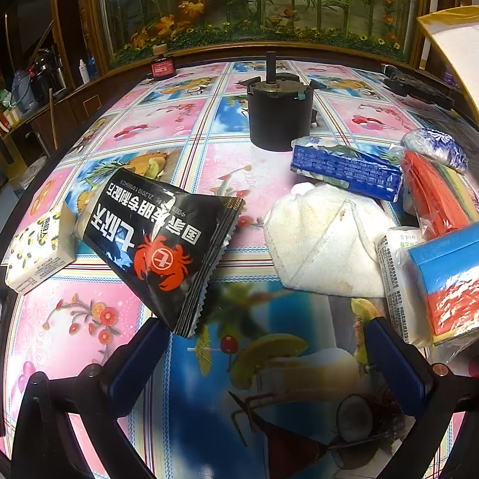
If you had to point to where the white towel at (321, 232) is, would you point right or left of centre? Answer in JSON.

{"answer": "right"}

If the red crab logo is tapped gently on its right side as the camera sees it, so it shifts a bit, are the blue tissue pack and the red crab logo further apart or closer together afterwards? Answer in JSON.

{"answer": "further apart"}

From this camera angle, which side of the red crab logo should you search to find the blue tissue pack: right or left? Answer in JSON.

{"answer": "right"}

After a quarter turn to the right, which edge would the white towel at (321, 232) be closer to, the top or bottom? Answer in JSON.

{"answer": "bottom"}

